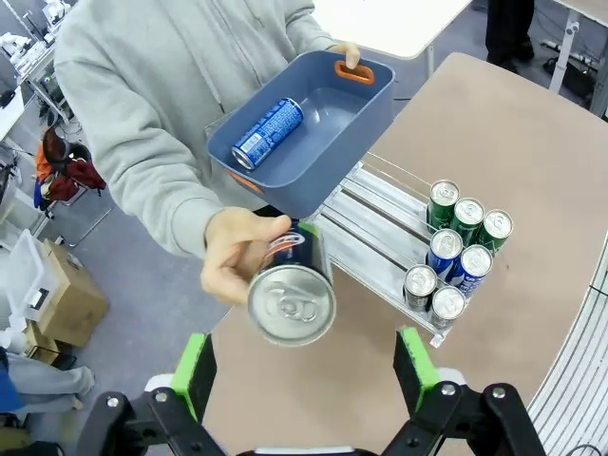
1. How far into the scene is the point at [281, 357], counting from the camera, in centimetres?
Close to 63.6 cm.
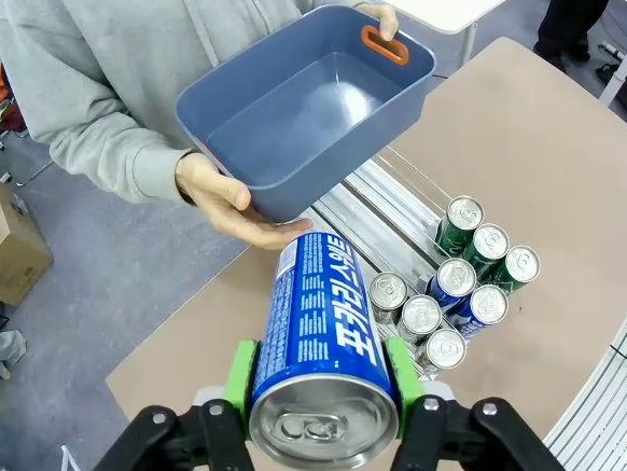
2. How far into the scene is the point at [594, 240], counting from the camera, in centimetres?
Close to 59.9 cm.
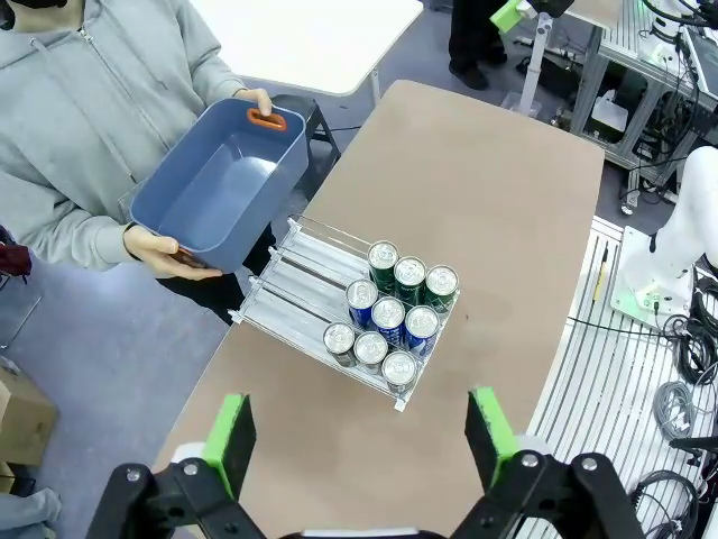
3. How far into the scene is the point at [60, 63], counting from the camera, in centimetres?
Close to 41.1 cm.
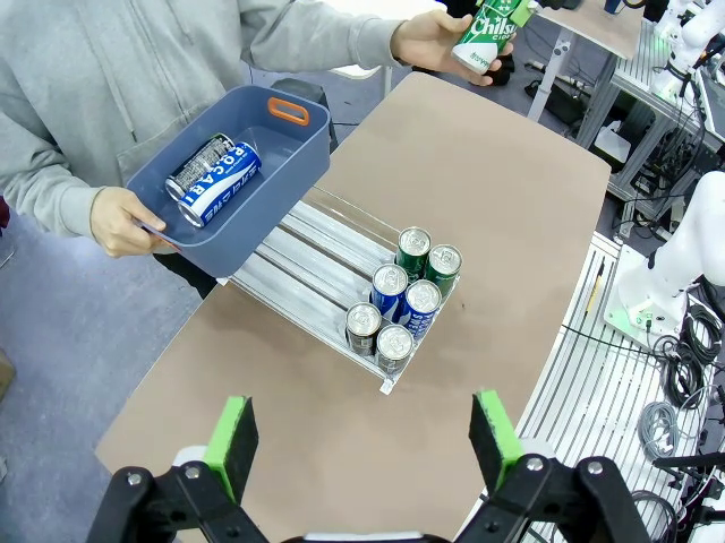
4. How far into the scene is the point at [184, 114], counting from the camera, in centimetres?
Close to 56.8 cm.
